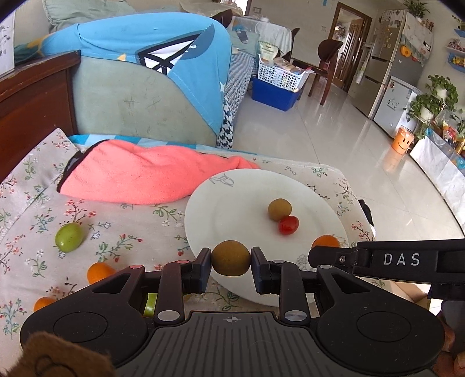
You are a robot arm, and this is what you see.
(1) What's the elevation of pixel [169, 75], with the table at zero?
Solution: Its height is 5.0 inches.
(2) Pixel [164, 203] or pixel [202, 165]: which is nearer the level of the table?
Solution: It's pixel [164, 203].
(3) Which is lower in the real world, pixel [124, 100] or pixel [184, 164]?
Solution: It's pixel [184, 164].
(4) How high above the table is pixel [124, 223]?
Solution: Its height is 0.0 inches.
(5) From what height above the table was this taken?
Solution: The camera is at 7.7 inches.
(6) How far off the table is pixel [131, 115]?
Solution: It's 1.6 inches up.
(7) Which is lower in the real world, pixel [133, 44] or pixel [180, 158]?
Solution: Pixel [180, 158] is lower.
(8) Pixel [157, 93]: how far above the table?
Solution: It's 3.5 inches up.
